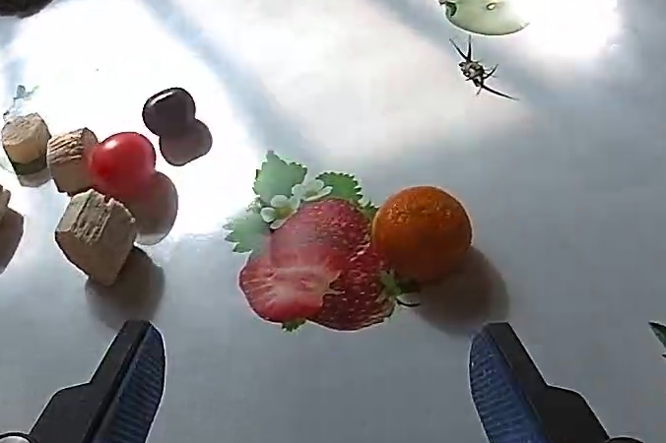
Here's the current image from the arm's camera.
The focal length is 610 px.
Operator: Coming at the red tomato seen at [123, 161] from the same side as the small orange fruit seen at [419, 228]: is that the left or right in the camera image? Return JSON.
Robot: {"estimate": "right"}
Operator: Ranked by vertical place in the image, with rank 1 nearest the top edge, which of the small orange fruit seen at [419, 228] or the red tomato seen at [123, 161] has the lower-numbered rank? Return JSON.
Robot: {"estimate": "the red tomato"}
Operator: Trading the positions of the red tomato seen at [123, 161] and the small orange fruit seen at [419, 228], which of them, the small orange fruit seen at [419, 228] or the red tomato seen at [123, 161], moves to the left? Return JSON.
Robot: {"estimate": "the small orange fruit"}
